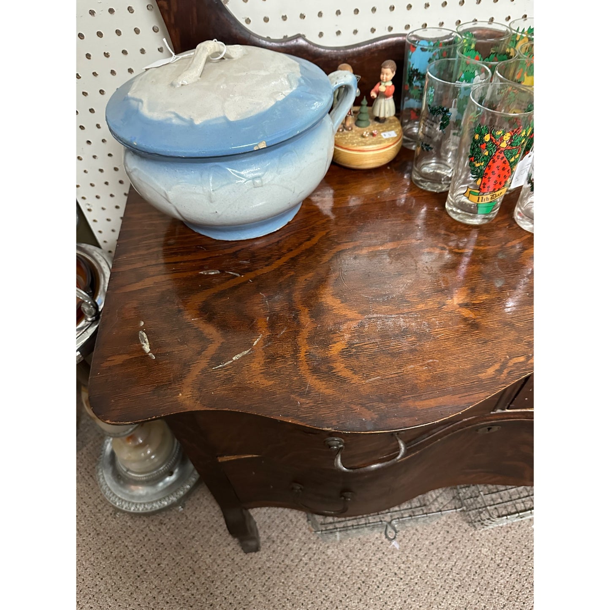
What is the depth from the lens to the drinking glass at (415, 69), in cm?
77.8
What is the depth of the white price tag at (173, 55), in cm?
61.9
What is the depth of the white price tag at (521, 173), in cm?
66.7
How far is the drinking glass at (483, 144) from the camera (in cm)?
63.1
